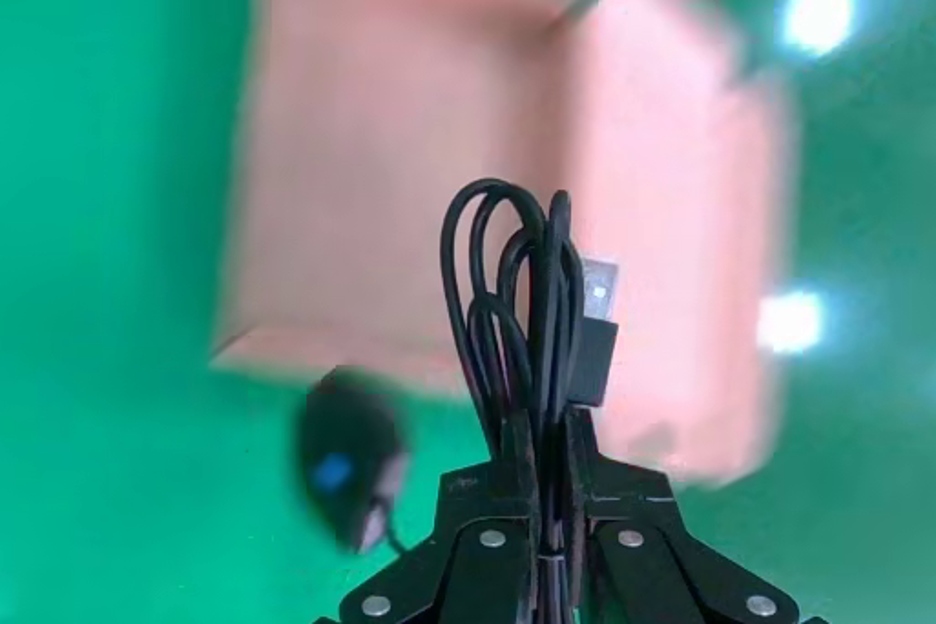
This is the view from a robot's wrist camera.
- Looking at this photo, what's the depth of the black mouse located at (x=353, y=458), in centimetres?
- 41.3 cm.
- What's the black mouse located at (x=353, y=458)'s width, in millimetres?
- Something like 56 mm.
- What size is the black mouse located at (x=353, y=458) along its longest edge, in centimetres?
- Around 9.4 cm, longest side.
